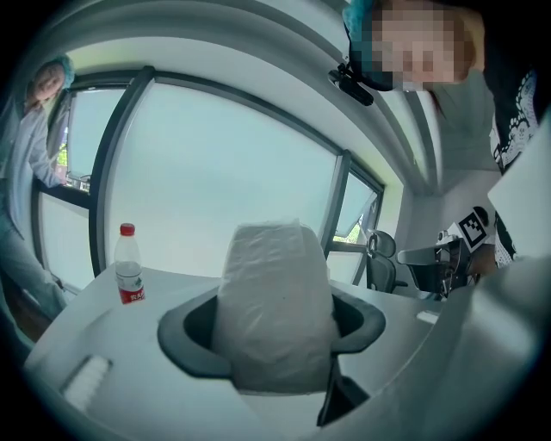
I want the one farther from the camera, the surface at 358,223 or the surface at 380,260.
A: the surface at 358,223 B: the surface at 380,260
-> A
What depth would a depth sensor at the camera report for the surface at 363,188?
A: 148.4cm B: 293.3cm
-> A
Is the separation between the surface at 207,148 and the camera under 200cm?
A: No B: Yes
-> B
